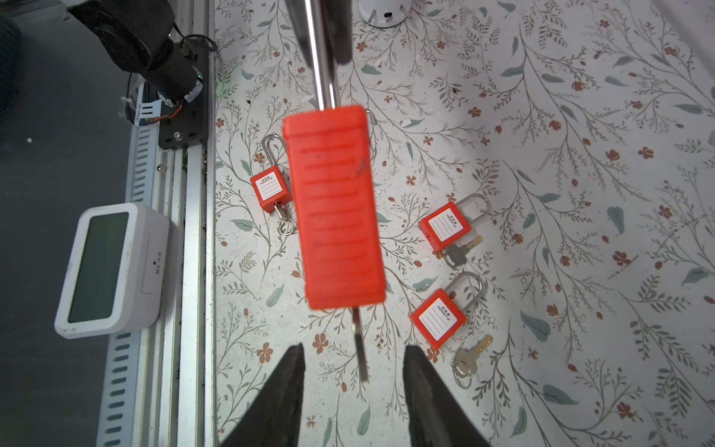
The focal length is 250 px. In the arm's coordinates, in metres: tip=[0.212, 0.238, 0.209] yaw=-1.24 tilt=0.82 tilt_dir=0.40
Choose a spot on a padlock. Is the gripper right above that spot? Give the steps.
Padlock: at (438, 317)
Spot straight below the gripper: (365, 328)
Offset right in the picture ≈ 0.076 m
Offset up in the picture ≈ 0.011 m
Picture right, in the arm's axes = (cos(yaw), sin(yaw)) = (cos(-1.24), sin(-1.24)) = (0.325, -0.946)
Picture up, in the arm's axes = (-sin(yaw), cos(yaw)) = (0.946, 0.325)
Move = offset right × picture right + offset up × picture up = 0.076 × (0.325, -0.946) + 0.011 × (0.946, 0.325) = (0.035, -0.068) m
Target = tip + move = (0.212, 0.238) + (0.035, -0.068) = (0.247, 0.170) m
Length of the move = √(0.035² + (-0.068)²) = 0.076 m
Lined up (within 0.02 m)? 0.076 ≥ 0.02, so no
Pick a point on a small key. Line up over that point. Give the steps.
Small key: at (455, 252)
Spot straight below the gripper: (365, 328)
Offset right in the picture ≈ 0.107 m
Offset up in the picture ≈ 0.078 m
Picture right, in the arm's axes = (cos(yaw), sin(yaw)) = (cos(-1.24), sin(-1.24)) = (0.325, -0.946)
Picture up, in the arm's axes = (-sin(yaw), cos(yaw)) = (0.946, 0.325)
Move = offset right × picture right + offset up × picture up = 0.107 × (0.325, -0.946) + 0.078 × (0.946, 0.325) = (0.109, -0.076) m
Target = tip + move = (0.212, 0.238) + (0.109, -0.076) = (0.321, 0.162) m
Length of the move = √(0.109² + (-0.076)²) = 0.133 m
Lined up to begin with (within 0.02 m)? 0.133 ≥ 0.02, so no
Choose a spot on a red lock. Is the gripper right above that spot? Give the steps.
Red lock: at (269, 183)
Spot straight below the gripper: (365, 328)
Offset right in the picture ≈ -0.121 m
Offset up in the picture ≈ 0.163 m
Picture right, in the arm's axes = (cos(yaw), sin(yaw)) = (cos(-1.24), sin(-1.24)) = (0.325, -0.946)
Picture up, in the arm's axes = (-sin(yaw), cos(yaw)) = (0.946, 0.325)
Move = offset right × picture right + offset up × picture up = -0.121 × (0.325, -0.946) + 0.163 × (0.946, 0.325) = (0.115, 0.167) m
Target = tip + move = (0.212, 0.238) + (0.115, 0.167) = (0.327, 0.405) m
Length of the move = √(0.115² + 0.167²) = 0.203 m
Lined up (within 0.02 m)? 0.203 ≥ 0.02, so no
